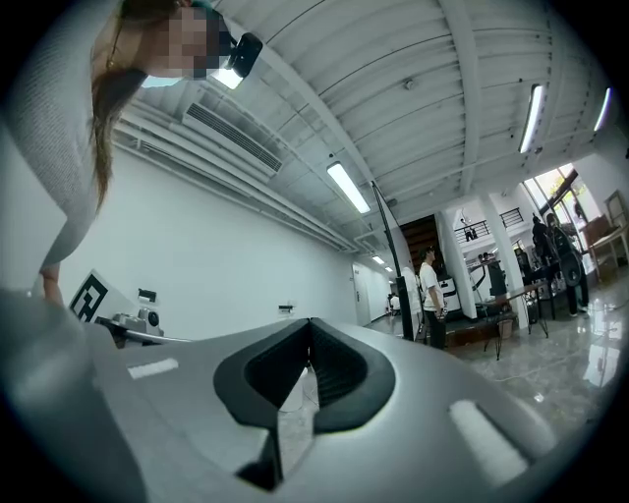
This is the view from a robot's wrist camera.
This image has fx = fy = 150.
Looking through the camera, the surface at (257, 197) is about 6.4 ft away.
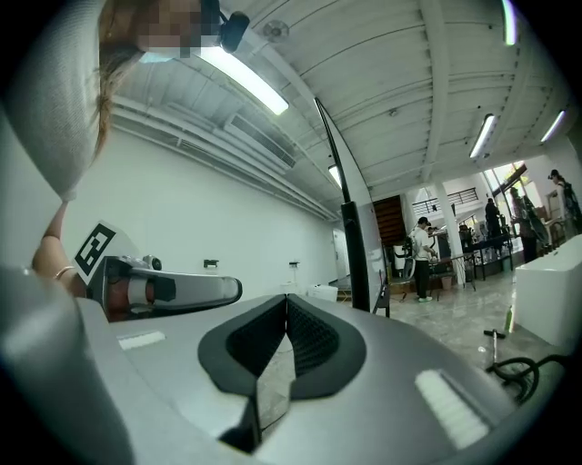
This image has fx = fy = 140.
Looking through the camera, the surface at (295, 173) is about 8.8 ft away.
